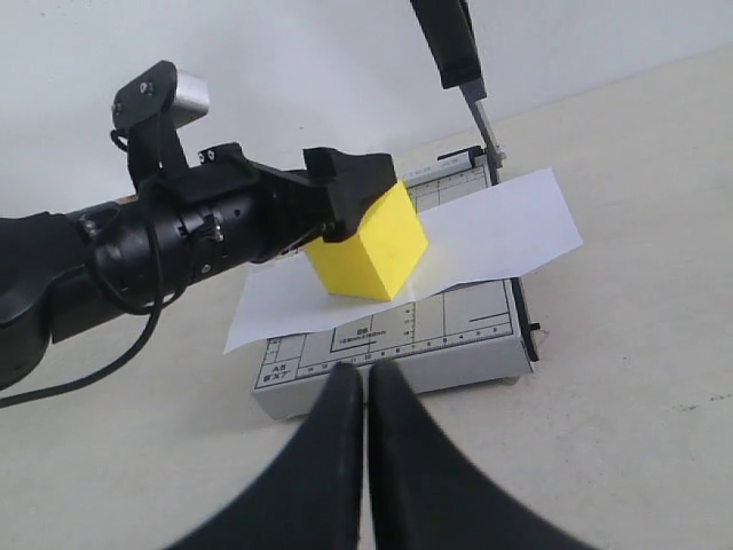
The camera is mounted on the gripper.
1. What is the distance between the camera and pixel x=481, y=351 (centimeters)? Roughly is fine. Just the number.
33
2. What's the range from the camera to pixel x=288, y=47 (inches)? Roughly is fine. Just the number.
23
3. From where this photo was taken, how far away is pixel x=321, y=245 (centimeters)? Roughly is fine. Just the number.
38
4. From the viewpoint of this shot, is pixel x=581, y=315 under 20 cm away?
No.
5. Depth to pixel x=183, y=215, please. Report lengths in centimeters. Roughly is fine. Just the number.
28
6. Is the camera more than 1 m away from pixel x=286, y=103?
No.
